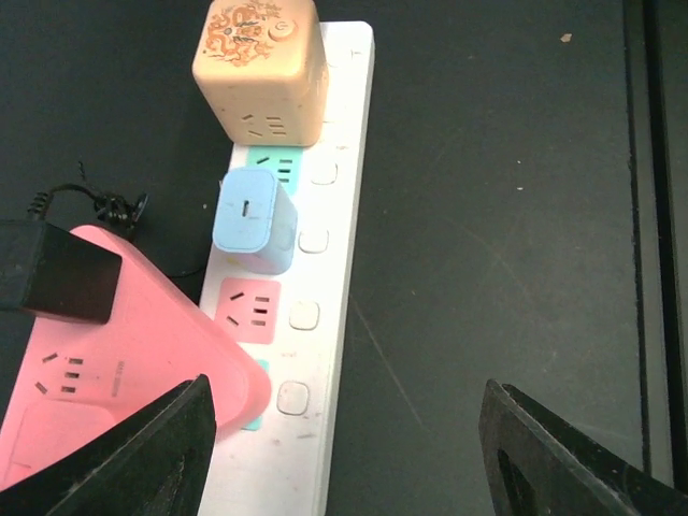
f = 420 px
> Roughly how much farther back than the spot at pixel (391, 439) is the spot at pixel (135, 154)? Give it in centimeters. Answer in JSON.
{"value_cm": 8}
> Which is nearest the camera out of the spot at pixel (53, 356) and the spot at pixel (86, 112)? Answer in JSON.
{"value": "spot at pixel (53, 356)"}
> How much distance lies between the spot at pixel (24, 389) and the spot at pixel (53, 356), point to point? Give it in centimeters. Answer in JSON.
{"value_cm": 2}
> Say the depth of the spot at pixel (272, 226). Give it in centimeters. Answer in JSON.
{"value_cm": 19}
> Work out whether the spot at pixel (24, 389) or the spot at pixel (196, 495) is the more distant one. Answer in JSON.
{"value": "spot at pixel (24, 389)"}
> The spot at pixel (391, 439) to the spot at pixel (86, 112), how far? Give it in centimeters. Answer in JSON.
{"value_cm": 32}
